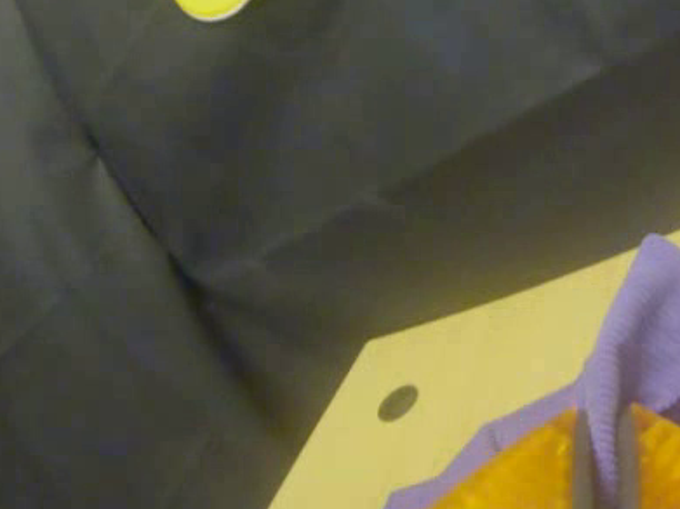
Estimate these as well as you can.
[request] How far does point (611, 58) sit from point (360, 211)?
[A] 33.7 centimetres [B] 54.6 centimetres
[reply] A
[request] Q: distance between point (585, 442) and point (642, 171)?
[A] 19.5 centimetres [B] 10.0 centimetres [C] 73.0 centimetres [D] 37.7 centimetres
[reply] D
[request] Camera distance of point (585, 442)?
[A] 11.2 centimetres [B] 24.6 centimetres
[reply] A
[request] How far off is point (360, 211) from whoever took this picture?
[A] 135.7 centimetres [B] 13.1 centimetres [C] 62.2 centimetres [D] 28.5 centimetres
[reply] C
[request] i need the depth for point (310, 2)
[A] 195.4 centimetres [B] 49.1 centimetres [C] 24.6 centimetres [D] 97.9 centimetres
[reply] B
[request] Which has the lower depth value, point (642, 171) or point (150, 348)?
[A] point (642, 171) [B] point (150, 348)
[reply] A
[request] What distance separates point (209, 26) from point (150, 348)?
[A] 100.9 centimetres [B] 48.4 centimetres [C] 69.9 centimetres
[reply] C
